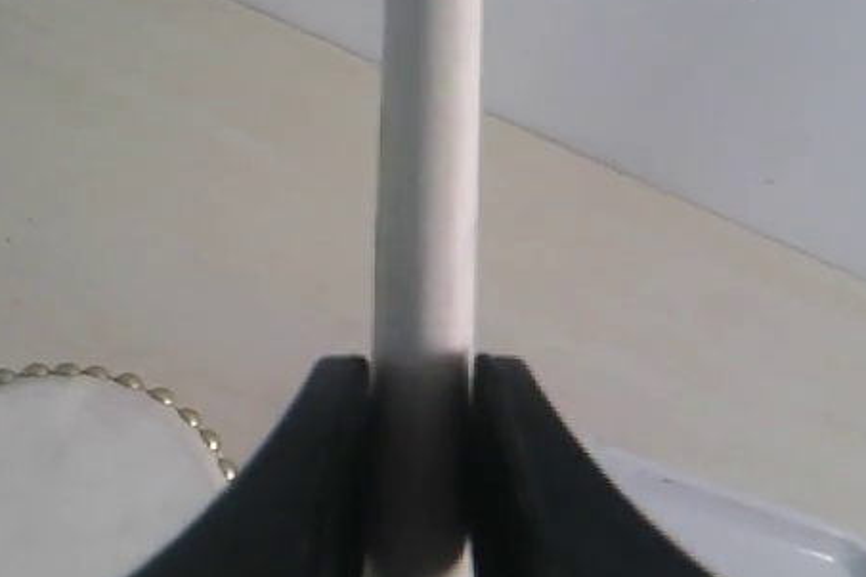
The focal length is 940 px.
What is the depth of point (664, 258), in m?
0.642
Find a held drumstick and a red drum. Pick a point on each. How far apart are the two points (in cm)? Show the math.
Held drumstick: at (434, 44), depth ~ 11.4 cm
Red drum: at (23, 493), depth ~ 29.4 cm
Offset across the image ~ 16.9 cm
Depth offset = 29.4 - 11.4 = 18.0 cm
Straight-line distance = sqrt(offset across the image**2 + depth offset**2) = sqrt(16.9**2 + 18.0**2) = 24.7 cm
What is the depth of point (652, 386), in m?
0.560
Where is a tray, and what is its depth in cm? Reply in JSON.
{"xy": [775, 562], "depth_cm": 50.4}
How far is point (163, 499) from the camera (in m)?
0.308
